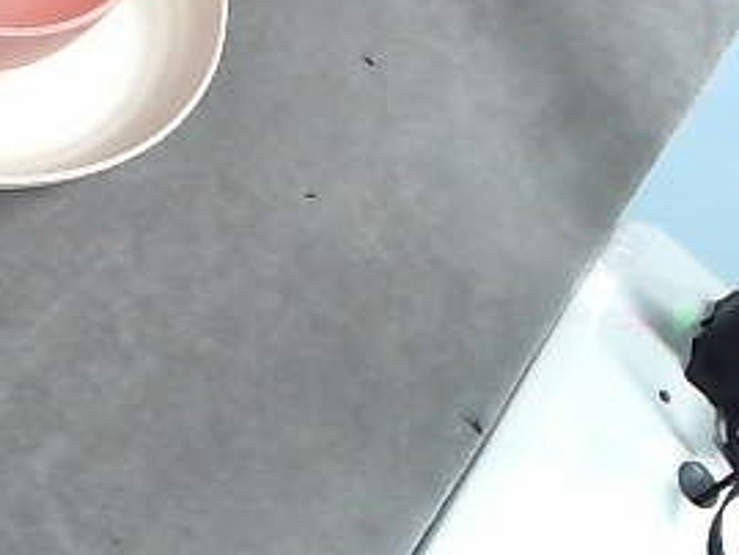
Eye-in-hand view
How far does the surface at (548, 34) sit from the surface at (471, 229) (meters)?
0.134

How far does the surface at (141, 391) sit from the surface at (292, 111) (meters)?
0.146

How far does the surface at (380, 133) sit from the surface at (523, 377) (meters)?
0.115

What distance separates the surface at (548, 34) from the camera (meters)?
0.603

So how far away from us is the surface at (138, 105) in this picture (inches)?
17.6

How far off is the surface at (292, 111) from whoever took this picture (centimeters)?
49.6

